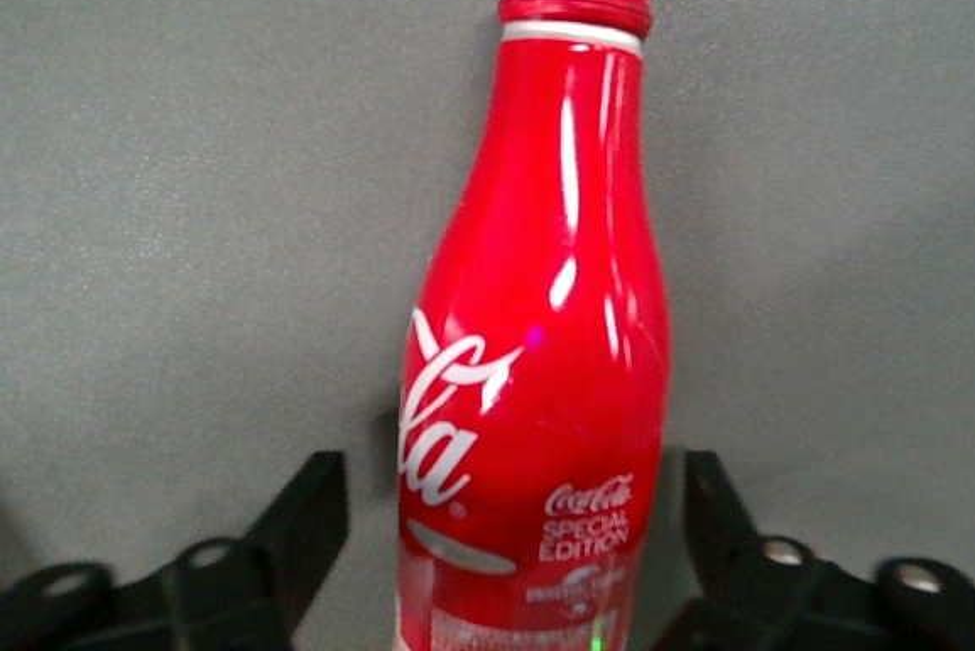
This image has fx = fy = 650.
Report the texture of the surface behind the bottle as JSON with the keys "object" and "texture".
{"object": "background surface", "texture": "fine, speckled grain"}
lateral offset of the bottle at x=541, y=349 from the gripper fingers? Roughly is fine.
Right: 9 millimeters.
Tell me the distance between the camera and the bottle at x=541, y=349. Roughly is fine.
105 millimeters.
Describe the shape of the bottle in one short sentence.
It has a narrow neck that widens smoothly into a rounded, curved body.
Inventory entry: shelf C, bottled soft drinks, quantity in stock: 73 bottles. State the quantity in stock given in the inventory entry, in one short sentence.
The quantity in stock is 73 bottles.
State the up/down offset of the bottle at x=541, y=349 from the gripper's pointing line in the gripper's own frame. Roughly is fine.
Up: 43 millimeters.
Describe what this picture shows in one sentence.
A red Coca-Cola special edition bottle lies on a plain grey surface, with two dark gripper fingers on either side of it near the bottom of the view.
